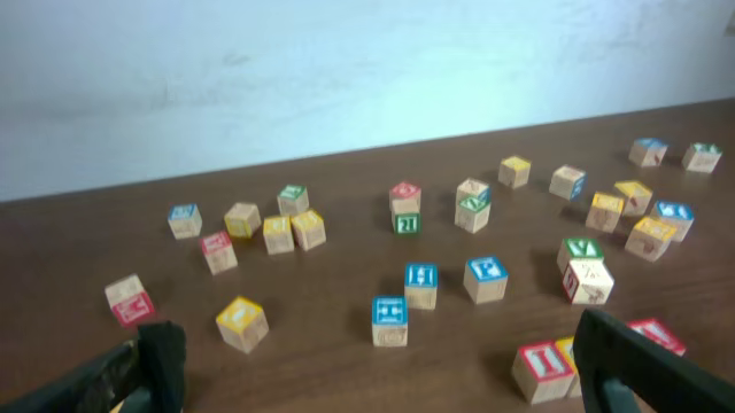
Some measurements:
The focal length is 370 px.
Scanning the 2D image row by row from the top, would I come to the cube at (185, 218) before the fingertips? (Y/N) Y
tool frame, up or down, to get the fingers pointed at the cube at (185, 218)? down
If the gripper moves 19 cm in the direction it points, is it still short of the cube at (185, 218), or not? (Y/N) Y
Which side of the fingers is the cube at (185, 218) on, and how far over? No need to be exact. 23 cm to the left
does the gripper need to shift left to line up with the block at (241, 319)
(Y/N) Y
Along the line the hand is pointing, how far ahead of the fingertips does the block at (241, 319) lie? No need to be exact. about 18 cm
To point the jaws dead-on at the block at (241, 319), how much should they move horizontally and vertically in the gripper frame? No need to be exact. 11 cm to the left, then 16 cm down
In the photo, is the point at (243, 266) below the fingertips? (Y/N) N
